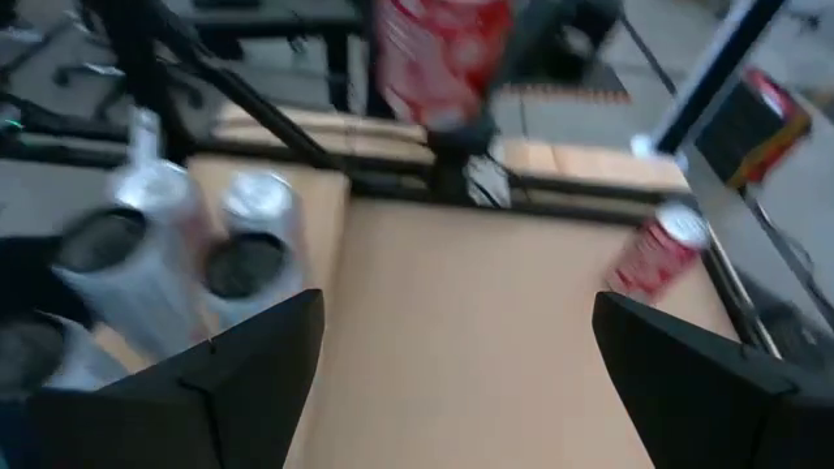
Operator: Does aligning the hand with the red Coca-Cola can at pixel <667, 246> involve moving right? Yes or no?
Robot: yes
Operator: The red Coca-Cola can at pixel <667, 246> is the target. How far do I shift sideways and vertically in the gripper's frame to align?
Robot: 25.1 centimetres to the right; 10.7 centimetres down
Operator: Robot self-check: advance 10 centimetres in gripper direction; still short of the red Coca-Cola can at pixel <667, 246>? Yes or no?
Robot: yes
